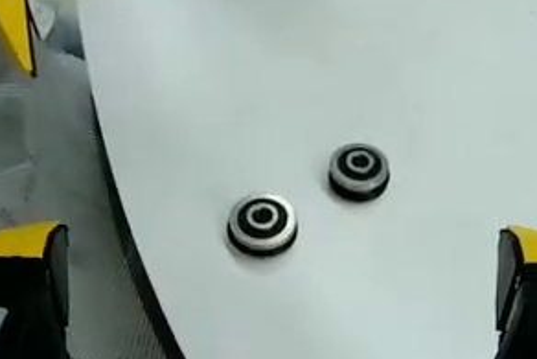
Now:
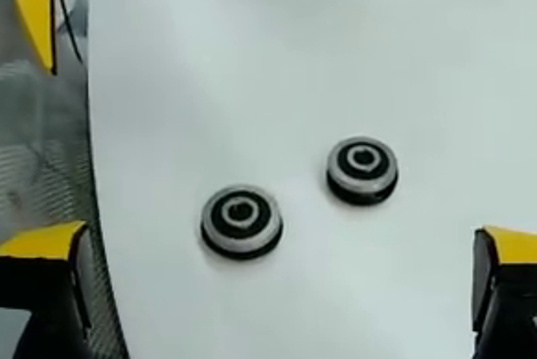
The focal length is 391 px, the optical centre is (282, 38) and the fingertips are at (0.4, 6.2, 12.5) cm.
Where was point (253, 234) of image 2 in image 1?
[274, 234]
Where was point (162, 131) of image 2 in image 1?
[173, 147]
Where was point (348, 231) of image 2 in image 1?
[351, 225]
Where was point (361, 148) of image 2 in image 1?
[357, 153]
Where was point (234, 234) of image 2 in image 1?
[258, 235]
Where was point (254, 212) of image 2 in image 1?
[274, 215]
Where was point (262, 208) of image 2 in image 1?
[280, 212]
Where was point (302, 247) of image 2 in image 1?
[313, 242]
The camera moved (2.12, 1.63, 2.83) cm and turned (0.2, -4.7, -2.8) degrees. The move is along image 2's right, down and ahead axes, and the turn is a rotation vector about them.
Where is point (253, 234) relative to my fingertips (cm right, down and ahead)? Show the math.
In image 1: (274, 234)
Lens distortion: significant, but it mostly cancels in the depth
Corrected for the turn = (274, 234) rotated by (-0.2, 4.7, 2.8) degrees = (296, 236)
Parallax in x = 296 - 253 = 43 px
Pixels from centre = 296 - 282 = 14 px
Depth = (focal length * move right - pixels from centre * move ahead) / parallax = (391 * 2.12 - 14 * 2.83) / 43 = (828.92 - 39.62) / 43 = 789.3 / 43 = 18.4 cm
Right of the camera ~ -1.5 cm
Down from the camera ~ 10.2 cm
Offset = (right, down, depth) - fingertips = (-1.5, 10.2, 18.4) - (0.4, 6.2, 12.5) = (-1.9, 4.0, 5.9) cm
Between the fingers? no
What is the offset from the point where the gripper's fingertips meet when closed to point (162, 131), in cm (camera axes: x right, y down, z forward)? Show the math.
In image 1: (173, 147)
Lens distortion: small
Corrected for the turn = (173, 147) rotated by (-0.2, 4.7, 2.8) degrees = (202, 142)
Parallax in x = 202 - 162 = 40 px
Pixels from centre = 202 - 282 = -80 px
Depth = (focal length * move right - pixels from centre * move ahead) / parallax = (391 * 2.12 - (-80) * 2.83) / 40 = (828.92 - (-226.4)) / 40 = 1055.32 / 40 = 26.4 cm
Right of the camera ~ -8.6 cm
Down from the camera ~ 6.7 cm
Offset = (right, down, depth) - fingertips = (-8.6, 6.7, 26.4) - (0.4, 6.2, 12.5) = (-9.0, 0.5, 13.9) cm
Between the fingers? no
